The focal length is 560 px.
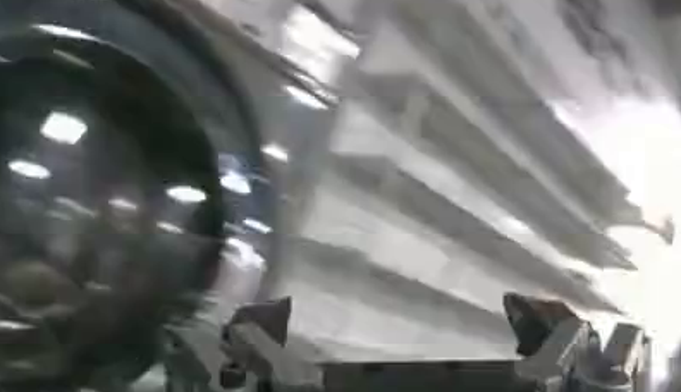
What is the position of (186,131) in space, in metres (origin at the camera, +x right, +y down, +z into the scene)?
(-0.223, -0.095, 0.830)

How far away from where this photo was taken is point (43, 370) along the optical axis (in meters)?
0.706

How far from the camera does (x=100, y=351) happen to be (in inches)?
29.25

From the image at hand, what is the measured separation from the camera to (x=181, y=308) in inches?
32.06

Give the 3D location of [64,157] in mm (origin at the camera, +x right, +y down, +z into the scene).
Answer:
(-342, -49, 714)

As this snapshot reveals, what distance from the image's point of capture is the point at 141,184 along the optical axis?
79.5 cm

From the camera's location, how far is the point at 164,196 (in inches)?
32.33

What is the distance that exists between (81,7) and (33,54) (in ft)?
0.261

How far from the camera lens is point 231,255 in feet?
2.881

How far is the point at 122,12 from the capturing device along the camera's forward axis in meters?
0.728

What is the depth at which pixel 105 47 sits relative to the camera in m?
0.719

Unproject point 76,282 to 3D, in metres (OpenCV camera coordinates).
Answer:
(-0.327, 0.107, 0.720)

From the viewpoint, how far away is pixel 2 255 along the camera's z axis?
2.174 ft
